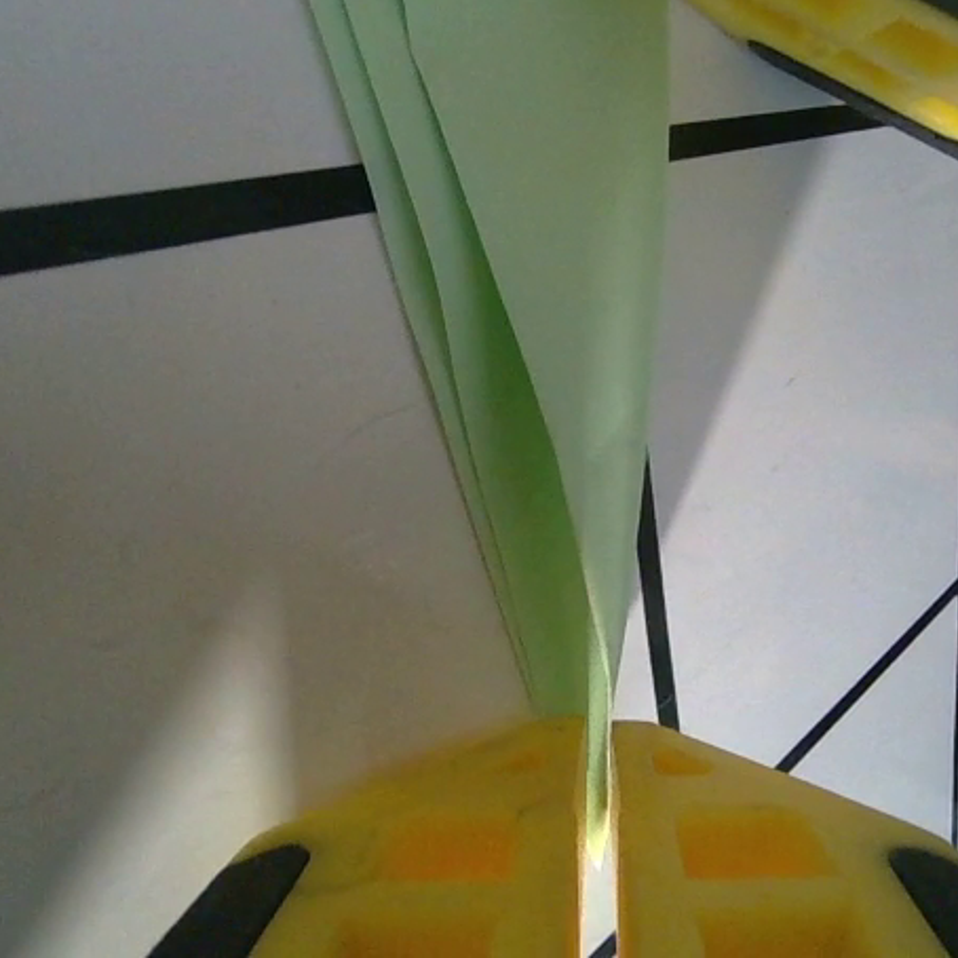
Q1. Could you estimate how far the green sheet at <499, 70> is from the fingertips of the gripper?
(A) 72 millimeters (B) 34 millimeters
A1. A

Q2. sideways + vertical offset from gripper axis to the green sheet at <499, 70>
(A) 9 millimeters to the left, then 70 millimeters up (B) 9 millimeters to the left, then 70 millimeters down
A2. A

